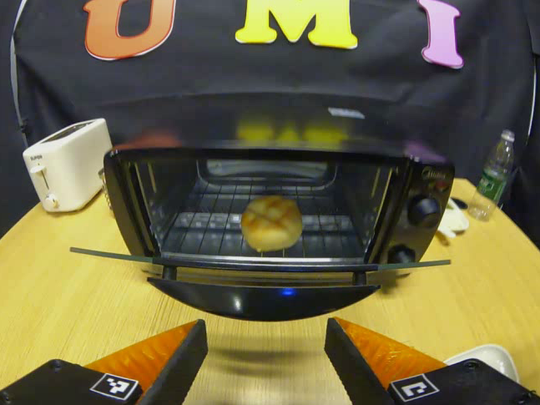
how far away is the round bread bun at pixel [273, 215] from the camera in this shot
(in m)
The camera is 0.251 m from the round bread bun at pixel [273, 215].
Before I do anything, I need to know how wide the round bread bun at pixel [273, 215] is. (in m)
Around 0.059 m, I'd say.
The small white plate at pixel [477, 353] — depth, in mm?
Somewhere near 175 mm.
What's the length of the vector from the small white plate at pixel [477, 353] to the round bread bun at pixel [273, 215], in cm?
Just about 27.5 cm.
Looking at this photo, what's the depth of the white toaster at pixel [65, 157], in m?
It's about 0.360 m away.
